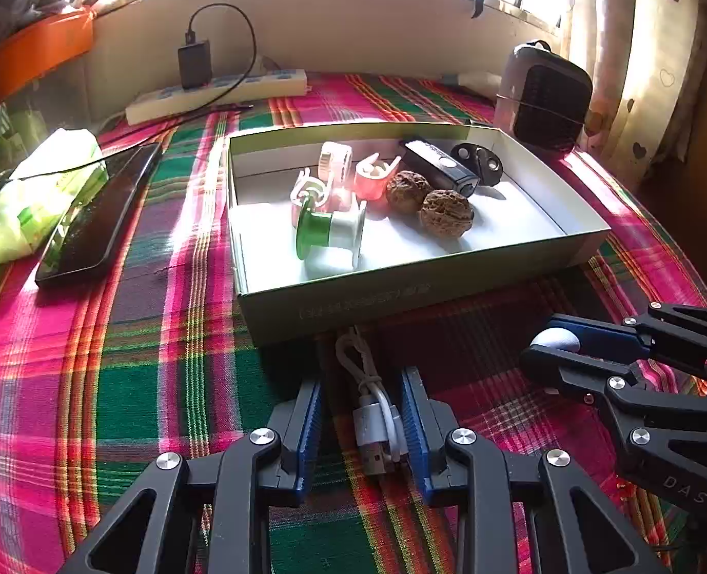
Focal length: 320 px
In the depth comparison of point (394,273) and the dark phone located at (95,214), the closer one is point (394,273).
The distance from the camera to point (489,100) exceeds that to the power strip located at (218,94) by 12cm.
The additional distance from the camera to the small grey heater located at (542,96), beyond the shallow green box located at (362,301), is 12cm.
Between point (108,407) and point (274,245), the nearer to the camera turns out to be point (108,407).
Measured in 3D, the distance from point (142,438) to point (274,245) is 12cm.
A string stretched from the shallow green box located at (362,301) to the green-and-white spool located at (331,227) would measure 4cm.
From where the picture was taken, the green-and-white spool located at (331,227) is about 15cm away.
